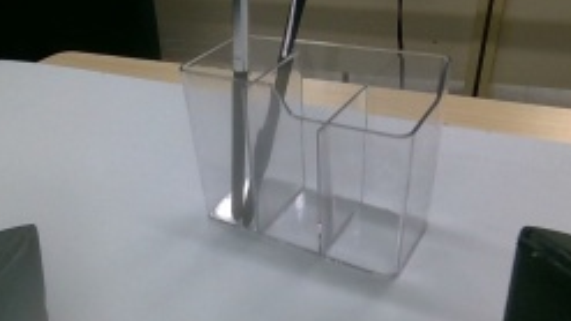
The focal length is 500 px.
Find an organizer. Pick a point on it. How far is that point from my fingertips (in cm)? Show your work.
Where the fingertips would meet: pixel (269, 240), depth ≈ 11.2 cm
Organizer: pixel (317, 125), depth ≈ 23.4 cm
Ahead = object depth − fingertip depth = 23.4 − 11.2 = 12.2 cm
Right of the fingertips ≈ 3.2 cm
Down from the fingertips ≈ -4.6 cm
Distance = √(ahead² + right² + down²) = √(12.2² + 3.2² + (-4.6)²) = 13.4 cm
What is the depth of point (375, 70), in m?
0.263
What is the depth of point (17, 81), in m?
0.579
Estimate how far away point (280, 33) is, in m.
1.616
